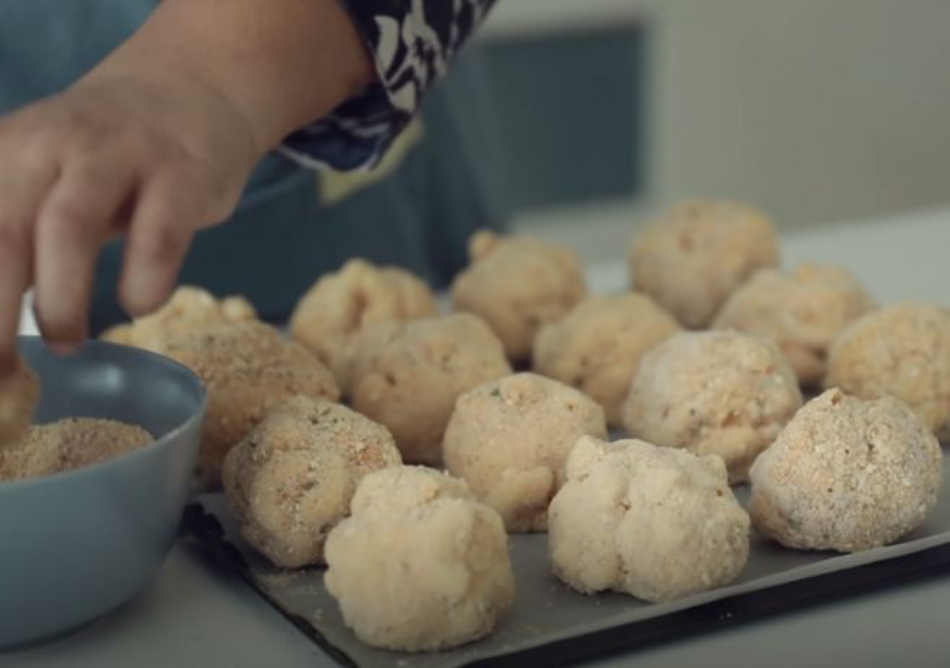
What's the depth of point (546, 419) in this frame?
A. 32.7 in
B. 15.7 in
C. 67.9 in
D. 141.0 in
A

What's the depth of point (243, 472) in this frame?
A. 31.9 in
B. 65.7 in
A

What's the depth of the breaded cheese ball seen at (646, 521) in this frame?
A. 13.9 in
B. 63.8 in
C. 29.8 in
C

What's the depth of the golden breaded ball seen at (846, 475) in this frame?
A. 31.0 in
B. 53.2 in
A

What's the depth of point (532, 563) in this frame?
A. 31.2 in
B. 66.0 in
A

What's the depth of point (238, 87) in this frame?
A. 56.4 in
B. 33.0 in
B

